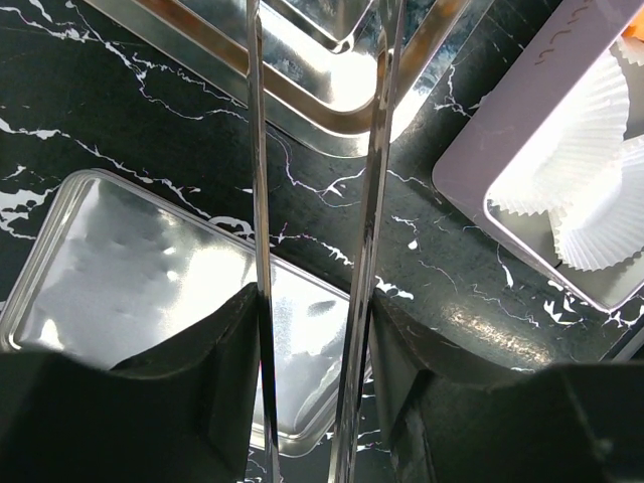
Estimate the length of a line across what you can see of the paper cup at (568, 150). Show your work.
Physical size ≈ 7.9 cm
Opposite edges: (517, 213), (625, 82)
Apparent size = √((625 − 517)² + (213 − 82)²) = 170 px
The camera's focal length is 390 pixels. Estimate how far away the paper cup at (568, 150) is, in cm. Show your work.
Distance from the camera = focal length × physical size / apparent size = 390 × 7.9 / 170 = 18.1 cm
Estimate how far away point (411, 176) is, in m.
0.211
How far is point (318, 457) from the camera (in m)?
0.280
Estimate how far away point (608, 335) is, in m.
0.289
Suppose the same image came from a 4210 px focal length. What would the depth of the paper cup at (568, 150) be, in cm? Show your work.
Distance from the camera = focal length × physical size / apparent size = 4210 × 7.9 / 170 = 195.6 cm
